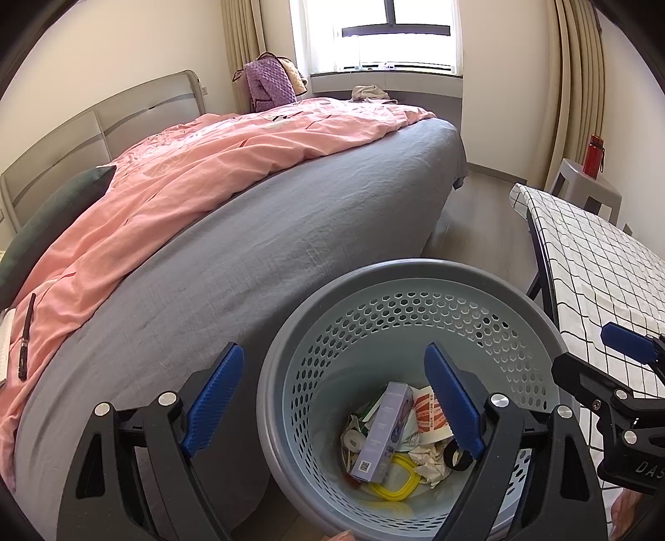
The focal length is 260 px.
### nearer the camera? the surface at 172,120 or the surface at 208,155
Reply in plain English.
Going with the surface at 208,155.

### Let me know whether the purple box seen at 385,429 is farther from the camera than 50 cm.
Nope

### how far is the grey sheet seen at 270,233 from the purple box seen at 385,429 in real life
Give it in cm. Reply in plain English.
approx 28.8 cm

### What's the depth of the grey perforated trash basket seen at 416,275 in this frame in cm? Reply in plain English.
It's about 25.6 cm away.

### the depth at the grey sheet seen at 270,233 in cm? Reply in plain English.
Somewhere near 28.5 cm.

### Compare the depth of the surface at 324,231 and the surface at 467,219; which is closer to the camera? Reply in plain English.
The surface at 324,231 is closer to the camera.

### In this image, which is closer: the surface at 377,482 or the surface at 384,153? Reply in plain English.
It looks like the surface at 377,482 is nearer.

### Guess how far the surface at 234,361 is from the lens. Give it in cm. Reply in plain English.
10.9 cm from the camera.

